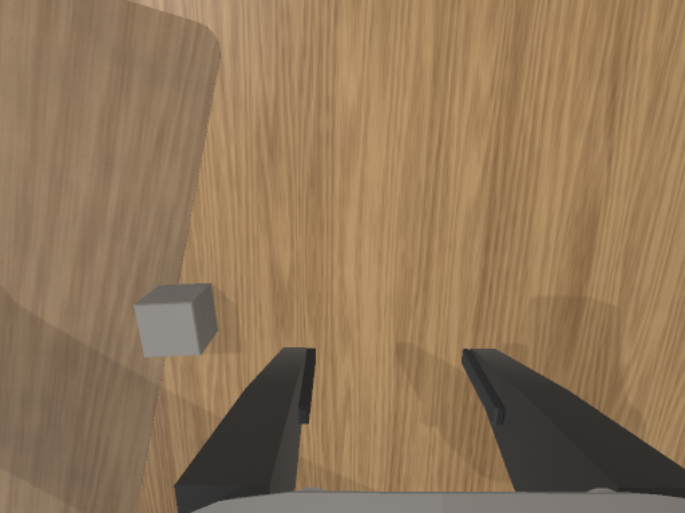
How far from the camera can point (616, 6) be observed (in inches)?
6.40

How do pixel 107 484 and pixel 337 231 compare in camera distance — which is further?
pixel 107 484

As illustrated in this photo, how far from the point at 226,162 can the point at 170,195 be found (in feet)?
0.101

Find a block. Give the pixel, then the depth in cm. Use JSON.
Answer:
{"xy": [177, 319], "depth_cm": 17.5}

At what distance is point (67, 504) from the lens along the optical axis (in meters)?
0.236

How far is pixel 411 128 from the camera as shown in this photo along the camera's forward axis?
17.7cm

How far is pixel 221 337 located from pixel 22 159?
0.395 feet

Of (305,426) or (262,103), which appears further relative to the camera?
(305,426)

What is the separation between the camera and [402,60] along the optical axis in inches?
6.66

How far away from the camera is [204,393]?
214 millimetres

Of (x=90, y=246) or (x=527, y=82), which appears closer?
(x=527, y=82)

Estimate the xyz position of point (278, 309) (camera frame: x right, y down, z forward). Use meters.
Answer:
(-0.031, 0.026, 0.201)

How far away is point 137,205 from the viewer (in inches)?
7.38

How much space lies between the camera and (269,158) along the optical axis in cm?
18.1

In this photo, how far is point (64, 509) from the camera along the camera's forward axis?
23.7 centimetres

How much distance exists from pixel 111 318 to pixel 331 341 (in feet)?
0.362

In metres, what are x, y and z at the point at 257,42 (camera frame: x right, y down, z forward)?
(-0.035, -0.089, 0.168)

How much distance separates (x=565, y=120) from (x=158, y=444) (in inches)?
10.23
